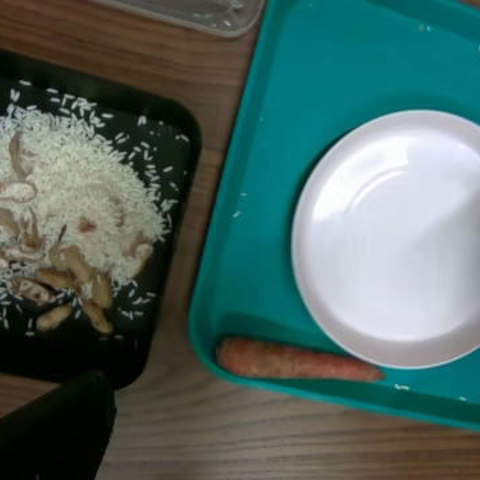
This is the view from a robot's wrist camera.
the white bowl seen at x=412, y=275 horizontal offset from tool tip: right 84 mm
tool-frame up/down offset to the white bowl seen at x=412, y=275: down 97 mm
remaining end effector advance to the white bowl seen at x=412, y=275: 216 mm
